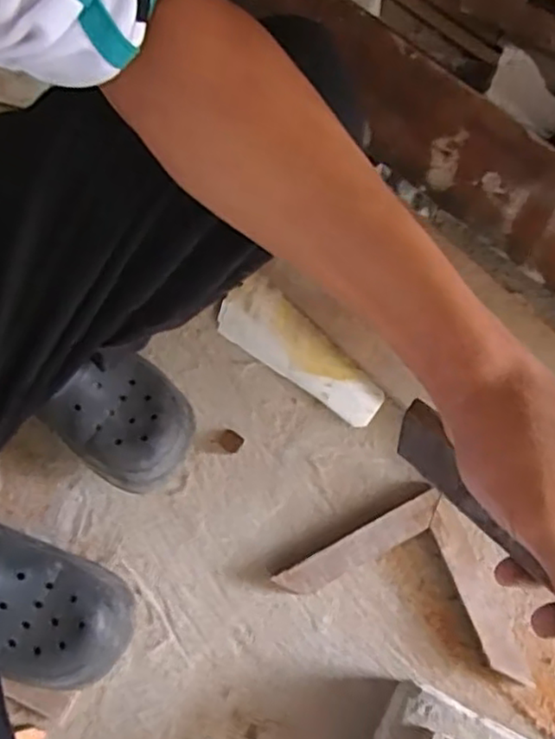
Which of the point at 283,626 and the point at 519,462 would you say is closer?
the point at 519,462

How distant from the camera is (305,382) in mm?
721

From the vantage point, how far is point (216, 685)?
655mm

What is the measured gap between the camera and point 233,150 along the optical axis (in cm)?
30.0

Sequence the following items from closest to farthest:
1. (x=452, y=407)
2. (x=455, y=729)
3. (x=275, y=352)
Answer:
(x=452, y=407)
(x=455, y=729)
(x=275, y=352)

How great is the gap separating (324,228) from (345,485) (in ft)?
1.471

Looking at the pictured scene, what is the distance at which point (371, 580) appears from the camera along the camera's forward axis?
0.679m

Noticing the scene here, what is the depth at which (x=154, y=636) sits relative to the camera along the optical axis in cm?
66.8

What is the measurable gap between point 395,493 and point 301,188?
464 millimetres

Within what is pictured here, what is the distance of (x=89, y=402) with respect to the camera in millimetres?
641

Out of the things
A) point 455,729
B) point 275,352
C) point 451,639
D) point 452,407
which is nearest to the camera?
point 452,407

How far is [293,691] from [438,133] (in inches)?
23.41

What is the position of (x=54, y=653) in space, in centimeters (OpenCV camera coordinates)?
(-19.6, 25.0, 60.3)

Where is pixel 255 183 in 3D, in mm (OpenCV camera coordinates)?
(-10, -85, 304)

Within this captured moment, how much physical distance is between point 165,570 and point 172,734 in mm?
149

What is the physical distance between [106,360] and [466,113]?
0.450 meters

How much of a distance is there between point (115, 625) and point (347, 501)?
25.1 cm

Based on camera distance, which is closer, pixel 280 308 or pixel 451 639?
pixel 451 639

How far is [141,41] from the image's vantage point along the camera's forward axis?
28.6 cm

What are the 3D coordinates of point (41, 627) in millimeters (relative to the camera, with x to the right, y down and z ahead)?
(-210, 229, 609)

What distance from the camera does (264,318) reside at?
2.429 feet

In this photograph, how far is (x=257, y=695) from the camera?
2.134 ft
